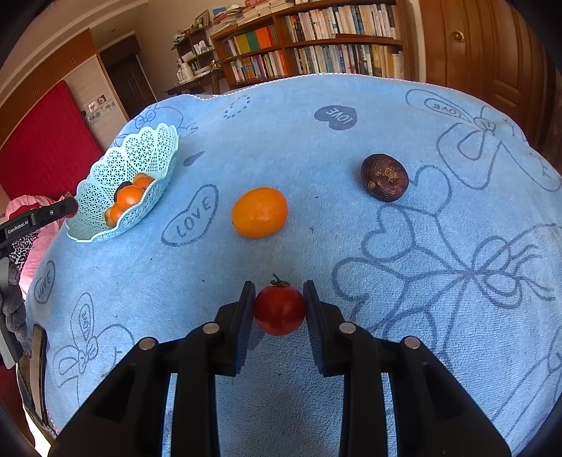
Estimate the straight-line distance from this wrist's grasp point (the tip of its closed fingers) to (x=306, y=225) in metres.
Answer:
0.062

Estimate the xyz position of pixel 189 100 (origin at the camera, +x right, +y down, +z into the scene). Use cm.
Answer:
(-20.9, -30.7, 40.6)

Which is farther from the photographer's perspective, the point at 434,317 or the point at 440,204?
the point at 440,204

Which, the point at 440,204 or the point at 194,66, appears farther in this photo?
the point at 194,66

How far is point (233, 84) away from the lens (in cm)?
168.5

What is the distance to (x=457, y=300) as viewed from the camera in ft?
0.331

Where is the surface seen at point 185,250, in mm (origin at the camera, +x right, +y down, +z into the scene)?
(-86, 17, 186)

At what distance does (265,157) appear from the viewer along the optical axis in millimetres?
240

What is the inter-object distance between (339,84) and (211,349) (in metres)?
0.420

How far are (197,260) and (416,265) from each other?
17.2 cm

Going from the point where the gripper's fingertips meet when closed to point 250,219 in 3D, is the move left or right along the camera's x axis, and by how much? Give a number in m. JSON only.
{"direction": "left", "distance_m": 0.022}

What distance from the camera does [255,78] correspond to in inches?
59.11

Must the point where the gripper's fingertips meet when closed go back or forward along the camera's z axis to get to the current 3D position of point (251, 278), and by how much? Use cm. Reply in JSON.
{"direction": "forward", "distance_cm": 2.4}

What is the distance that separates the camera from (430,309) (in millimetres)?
105

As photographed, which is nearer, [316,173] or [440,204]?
[440,204]

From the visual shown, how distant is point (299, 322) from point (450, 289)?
10.4cm

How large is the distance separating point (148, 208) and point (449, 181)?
319 millimetres

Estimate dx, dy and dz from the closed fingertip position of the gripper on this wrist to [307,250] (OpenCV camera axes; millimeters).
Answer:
(20, -23, 27)

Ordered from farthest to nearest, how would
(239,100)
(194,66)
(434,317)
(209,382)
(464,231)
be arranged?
1. (194,66)
2. (239,100)
3. (464,231)
4. (434,317)
5. (209,382)

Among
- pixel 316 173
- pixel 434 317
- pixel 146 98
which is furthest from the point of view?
pixel 146 98

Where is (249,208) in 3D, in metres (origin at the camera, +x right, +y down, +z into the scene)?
(-0.021, -0.017, 0.156)

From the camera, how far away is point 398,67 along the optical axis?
29.36 inches

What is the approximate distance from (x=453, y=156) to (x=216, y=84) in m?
2.106

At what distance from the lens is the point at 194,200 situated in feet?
0.741

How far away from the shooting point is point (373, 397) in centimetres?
4.4

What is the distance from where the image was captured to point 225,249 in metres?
0.176

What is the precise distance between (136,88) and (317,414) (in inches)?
240.98
